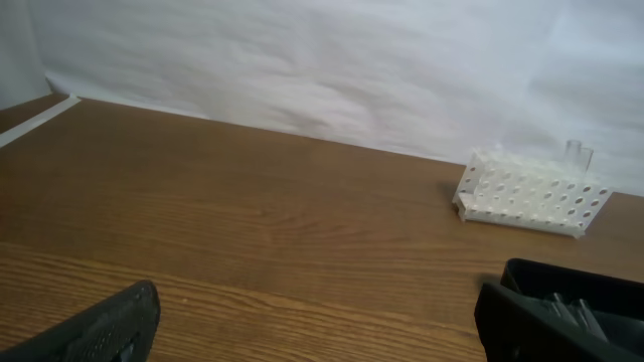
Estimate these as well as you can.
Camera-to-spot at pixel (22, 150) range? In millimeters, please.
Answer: ~450 mm
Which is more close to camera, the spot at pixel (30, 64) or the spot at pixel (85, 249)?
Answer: the spot at pixel (85, 249)
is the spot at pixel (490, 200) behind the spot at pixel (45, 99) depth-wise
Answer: no
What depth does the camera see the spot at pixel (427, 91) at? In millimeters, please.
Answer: ~572 mm
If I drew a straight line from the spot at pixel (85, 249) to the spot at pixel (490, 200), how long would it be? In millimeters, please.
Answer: ~490 mm
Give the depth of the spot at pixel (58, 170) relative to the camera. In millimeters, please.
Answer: ~423 mm
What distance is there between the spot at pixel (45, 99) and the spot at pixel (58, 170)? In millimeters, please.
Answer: ~291 mm
